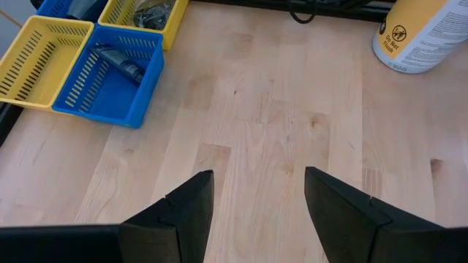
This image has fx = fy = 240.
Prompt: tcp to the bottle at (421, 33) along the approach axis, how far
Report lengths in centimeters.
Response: 25.1 centimeters

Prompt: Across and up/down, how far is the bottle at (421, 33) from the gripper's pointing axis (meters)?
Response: Right 0.241 meters; up 0.075 meters

